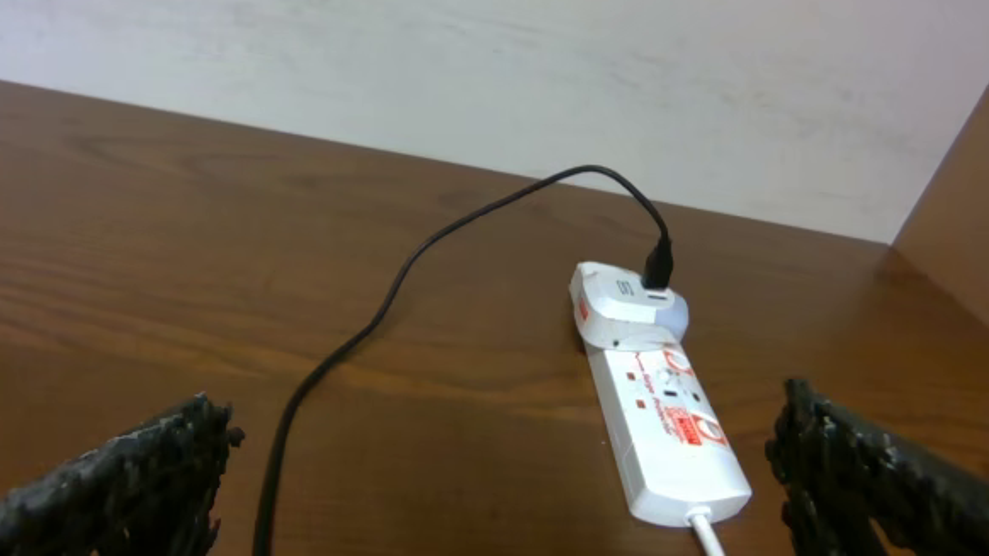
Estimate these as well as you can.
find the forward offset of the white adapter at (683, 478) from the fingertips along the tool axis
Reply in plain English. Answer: It's 13.1 cm.
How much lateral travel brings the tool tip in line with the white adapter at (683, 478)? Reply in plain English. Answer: Roughly 9.7 cm right for the white adapter at (683, 478).
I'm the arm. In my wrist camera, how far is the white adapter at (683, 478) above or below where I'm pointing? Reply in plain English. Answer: Estimate: 14.8 cm down.
